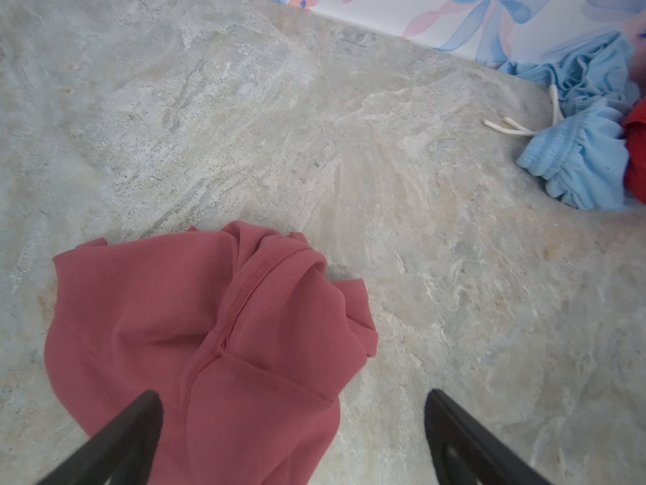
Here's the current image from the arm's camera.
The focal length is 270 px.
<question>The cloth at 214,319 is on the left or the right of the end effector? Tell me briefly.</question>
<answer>Looks like left.</answer>
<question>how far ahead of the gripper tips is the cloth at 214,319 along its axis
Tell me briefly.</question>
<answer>Still 9 cm.</answer>
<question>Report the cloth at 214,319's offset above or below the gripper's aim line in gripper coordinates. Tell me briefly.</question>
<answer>You'd move 4 cm down.</answer>
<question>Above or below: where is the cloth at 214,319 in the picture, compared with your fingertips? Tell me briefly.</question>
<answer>The cloth at 214,319 appears above the fingertips in the picture.</answer>
